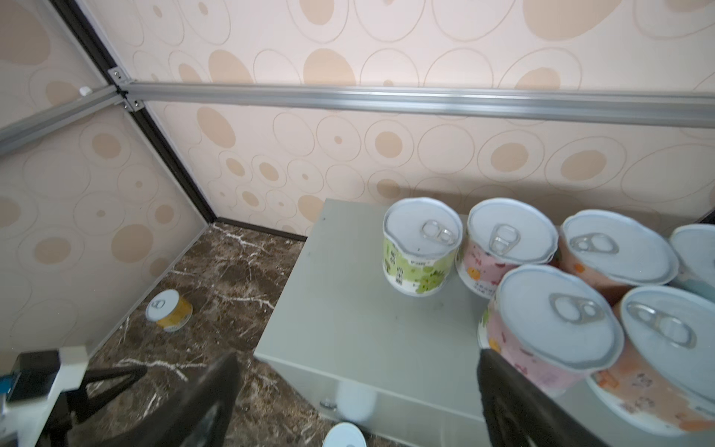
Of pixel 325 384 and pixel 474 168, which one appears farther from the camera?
pixel 474 168

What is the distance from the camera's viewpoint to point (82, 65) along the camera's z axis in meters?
0.56

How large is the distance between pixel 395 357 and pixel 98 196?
2.636 feet

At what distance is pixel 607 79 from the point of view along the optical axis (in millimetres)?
337

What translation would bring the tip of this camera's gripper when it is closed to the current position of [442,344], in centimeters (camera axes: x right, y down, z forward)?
(7.8, 5.5, 13.2)

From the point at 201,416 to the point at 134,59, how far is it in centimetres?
78.5

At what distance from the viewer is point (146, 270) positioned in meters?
0.76

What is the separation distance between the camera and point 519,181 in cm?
47.7

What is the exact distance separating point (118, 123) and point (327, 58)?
59.4 centimetres

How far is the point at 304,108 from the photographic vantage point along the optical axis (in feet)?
1.71

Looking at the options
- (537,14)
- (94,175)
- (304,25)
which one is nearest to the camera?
(537,14)

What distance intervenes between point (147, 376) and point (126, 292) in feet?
0.89

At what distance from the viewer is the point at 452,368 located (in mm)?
213

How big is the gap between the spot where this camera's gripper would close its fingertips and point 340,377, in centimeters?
14.5

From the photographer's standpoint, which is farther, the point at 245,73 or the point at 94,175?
the point at 94,175

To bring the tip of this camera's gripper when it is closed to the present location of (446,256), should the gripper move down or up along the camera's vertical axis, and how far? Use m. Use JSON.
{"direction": "up", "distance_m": 0.020}

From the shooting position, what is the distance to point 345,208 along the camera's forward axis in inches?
13.99

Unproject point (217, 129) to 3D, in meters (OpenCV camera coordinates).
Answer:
(-0.358, -0.216, 0.641)

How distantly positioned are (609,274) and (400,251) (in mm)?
160

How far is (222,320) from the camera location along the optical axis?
64.1 cm

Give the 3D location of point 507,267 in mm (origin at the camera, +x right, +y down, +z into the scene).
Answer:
(128, 38, 213)

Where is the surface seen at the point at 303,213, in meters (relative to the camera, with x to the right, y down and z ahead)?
(-0.164, -0.019, 0.768)

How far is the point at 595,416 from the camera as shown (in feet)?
0.60

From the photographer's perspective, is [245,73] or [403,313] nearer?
[403,313]

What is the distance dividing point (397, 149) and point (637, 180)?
397 mm

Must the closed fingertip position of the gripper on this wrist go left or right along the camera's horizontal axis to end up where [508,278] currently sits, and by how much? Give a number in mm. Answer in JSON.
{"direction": "right", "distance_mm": 121}

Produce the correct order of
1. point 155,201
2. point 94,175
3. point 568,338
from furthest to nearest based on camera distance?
point 155,201 → point 94,175 → point 568,338
